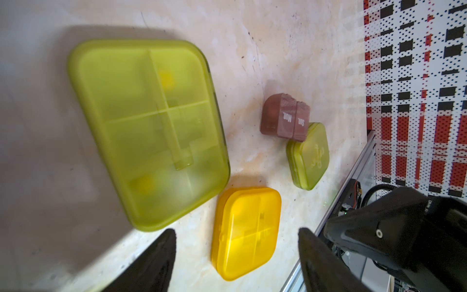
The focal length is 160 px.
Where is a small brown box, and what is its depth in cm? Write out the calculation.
Location: (279, 107)
Edges: (262, 112), (295, 117)
Span in pixels = sqrt((295 - 262)**2 + (117 - 112)**2) = 33 px
Actual span ~ 3.3 cm
Depth = focal length * actual span / span in pixels = 160 * 3.3 / 33 = 16.0 cm
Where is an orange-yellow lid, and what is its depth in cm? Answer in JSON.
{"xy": [248, 207], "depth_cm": 14.5}
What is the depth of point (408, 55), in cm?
37.8
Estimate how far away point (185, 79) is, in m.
0.096
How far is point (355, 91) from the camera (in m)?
0.352
